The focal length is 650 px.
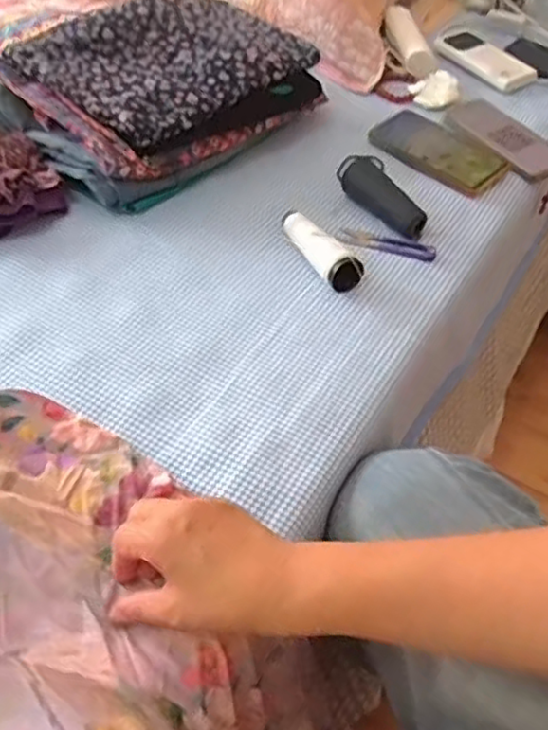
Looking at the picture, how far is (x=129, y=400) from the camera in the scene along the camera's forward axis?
1.796ft

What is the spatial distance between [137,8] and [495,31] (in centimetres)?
56.1

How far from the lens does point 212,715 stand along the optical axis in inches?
15.91

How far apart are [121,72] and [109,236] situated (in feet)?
0.61

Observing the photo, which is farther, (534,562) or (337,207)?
(337,207)

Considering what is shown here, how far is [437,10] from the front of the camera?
101.5 centimetres

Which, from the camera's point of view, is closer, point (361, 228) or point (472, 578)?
point (472, 578)

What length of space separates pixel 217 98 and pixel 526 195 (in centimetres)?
37.8

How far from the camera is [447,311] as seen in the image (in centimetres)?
62.5

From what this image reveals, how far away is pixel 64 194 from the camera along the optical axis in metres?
0.69

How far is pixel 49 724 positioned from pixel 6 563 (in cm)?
10.3

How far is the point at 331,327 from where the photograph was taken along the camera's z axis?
1.936 ft

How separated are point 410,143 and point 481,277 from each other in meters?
0.20

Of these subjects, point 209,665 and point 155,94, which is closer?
point 209,665

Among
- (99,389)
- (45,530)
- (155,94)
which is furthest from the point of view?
(155,94)

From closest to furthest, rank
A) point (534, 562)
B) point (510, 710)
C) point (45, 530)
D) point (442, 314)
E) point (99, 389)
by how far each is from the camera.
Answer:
point (534, 562)
point (510, 710)
point (45, 530)
point (99, 389)
point (442, 314)

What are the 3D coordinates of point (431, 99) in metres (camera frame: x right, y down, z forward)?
(0.208, -0.349, 0.843)

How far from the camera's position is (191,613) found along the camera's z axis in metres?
0.38

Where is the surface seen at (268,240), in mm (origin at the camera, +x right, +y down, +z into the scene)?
(-4, -127, 667)

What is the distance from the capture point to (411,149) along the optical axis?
772mm

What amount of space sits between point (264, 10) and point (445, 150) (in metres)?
0.34

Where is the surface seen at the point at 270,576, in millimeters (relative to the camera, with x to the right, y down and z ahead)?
(-1, 119, 373)

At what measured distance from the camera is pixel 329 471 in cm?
51.9
